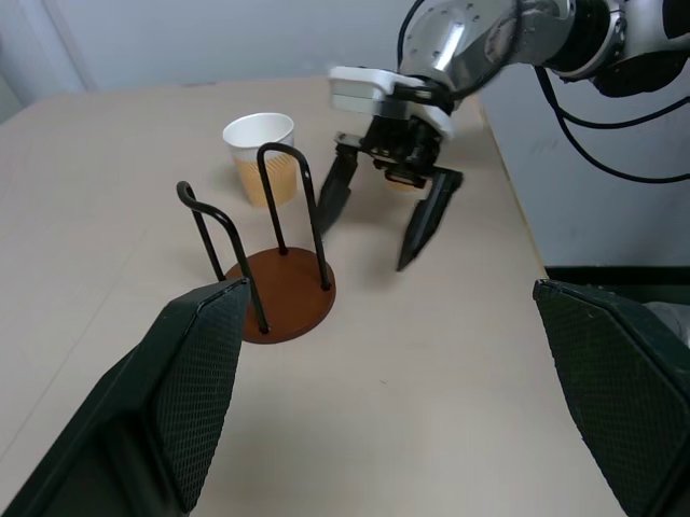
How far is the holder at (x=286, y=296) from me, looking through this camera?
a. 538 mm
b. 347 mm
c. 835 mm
b
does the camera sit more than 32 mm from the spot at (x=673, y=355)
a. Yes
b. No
a
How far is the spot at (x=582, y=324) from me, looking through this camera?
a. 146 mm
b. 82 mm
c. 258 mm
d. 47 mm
b
